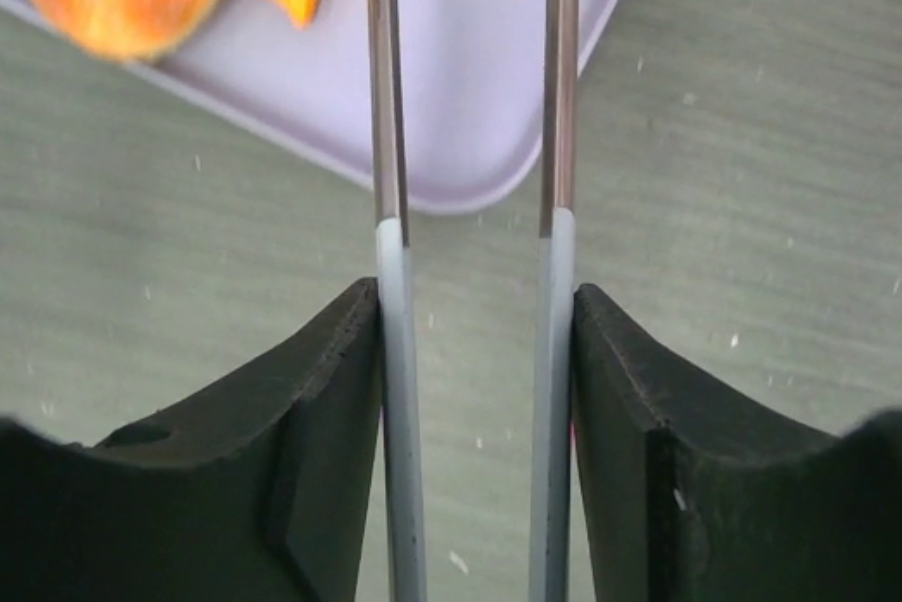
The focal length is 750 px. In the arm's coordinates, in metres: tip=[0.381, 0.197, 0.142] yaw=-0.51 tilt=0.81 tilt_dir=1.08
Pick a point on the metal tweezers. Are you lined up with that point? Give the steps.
Metal tweezers: pixel (387, 277)
Spot straight below the gripper: (486, 235)
Error right in the image ≈ -0.015 m
Error up in the image ≈ 0.006 m (measured in the arm's xy plane; from this camera angle, the point appears below the landing spot)
Image right, in the arm's axes = (cos(yaw), sin(yaw)) = (cos(-0.51), sin(-0.51)) = (0.873, -0.488)
Image up, in the arm's axes = (-sin(yaw), cos(yaw)) = (0.488, 0.873)
Move = error right · image right + error up · image up = -0.015 · (0.873, -0.488) + 0.006 · (0.488, 0.873) = (-0.010, 0.013) m
New position = tip + move = (0.381, 0.197) + (-0.010, 0.013) = (0.371, 0.210) m
Distance to move = √((-0.010)² + 0.013²) = 0.016 m
Lined up (within 0.02 m)? 0.016 < 0.02, so yes
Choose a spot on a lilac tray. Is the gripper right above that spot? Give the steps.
Lilac tray: pixel (270, 76)
Spot straight below the gripper: (486, 235)
Error right in the image ≈ -0.076 m
Error up in the image ≈ 0.056 m
Image right, in the arm's axes = (cos(yaw), sin(yaw)) = (cos(-0.51), sin(-0.51)) = (0.873, -0.488)
Image up, in the arm's axes = (-sin(yaw), cos(yaw)) = (0.488, 0.873)
Move = error right · image right + error up · image up = -0.076 · (0.873, -0.488) + 0.056 · (0.488, 0.873) = (-0.039, 0.086) m
New position = tip + move = (0.381, 0.197) + (-0.039, 0.086) = (0.342, 0.283) m
Distance to move = √((-0.039)² + 0.086²) = 0.094 m
Lined up (within 0.02 m)? 0.094 ≥ 0.02, so no
